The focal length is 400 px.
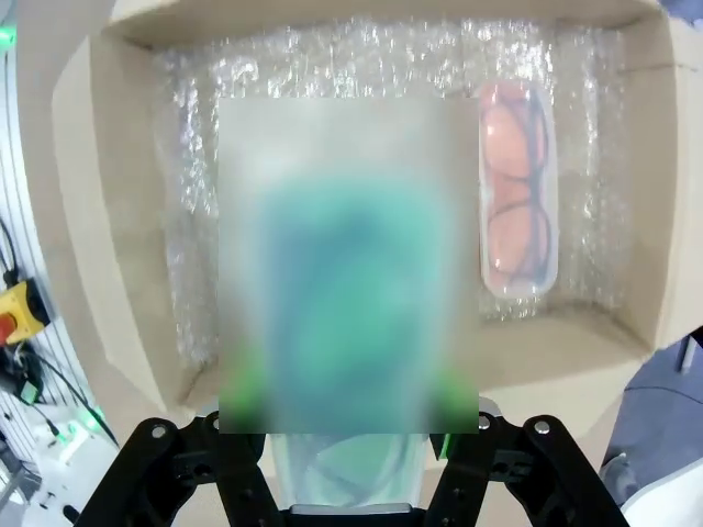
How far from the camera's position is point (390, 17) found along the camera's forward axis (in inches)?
9.63

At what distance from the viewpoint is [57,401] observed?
0.556 meters

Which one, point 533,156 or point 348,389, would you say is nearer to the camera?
point 348,389

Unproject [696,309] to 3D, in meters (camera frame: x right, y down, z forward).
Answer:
(0.278, 0.030, 0.234)

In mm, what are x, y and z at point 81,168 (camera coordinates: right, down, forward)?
(-169, -65, 205)

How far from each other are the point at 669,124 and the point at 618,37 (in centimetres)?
8.4

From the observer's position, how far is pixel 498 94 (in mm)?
252

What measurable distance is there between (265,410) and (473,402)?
6.4cm

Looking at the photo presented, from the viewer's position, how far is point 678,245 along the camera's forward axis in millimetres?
214

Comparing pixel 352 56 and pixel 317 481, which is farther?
pixel 352 56

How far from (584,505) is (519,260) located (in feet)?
0.776

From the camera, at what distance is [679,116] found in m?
0.186

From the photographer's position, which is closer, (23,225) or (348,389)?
(348,389)

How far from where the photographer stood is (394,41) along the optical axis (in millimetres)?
254

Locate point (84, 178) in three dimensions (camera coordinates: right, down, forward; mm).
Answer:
(-168, -59, 206)

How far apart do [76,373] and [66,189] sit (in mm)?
440

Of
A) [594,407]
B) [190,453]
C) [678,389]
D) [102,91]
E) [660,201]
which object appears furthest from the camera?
[678,389]

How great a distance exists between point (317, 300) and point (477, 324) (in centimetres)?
23.8

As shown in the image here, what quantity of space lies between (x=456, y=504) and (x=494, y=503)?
44.2 cm

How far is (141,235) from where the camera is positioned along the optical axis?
223 mm

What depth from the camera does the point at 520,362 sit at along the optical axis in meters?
0.265

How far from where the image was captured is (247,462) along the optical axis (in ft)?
0.291

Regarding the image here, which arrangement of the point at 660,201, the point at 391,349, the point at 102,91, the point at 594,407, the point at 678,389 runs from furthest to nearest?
1. the point at 678,389
2. the point at 594,407
3. the point at 660,201
4. the point at 102,91
5. the point at 391,349
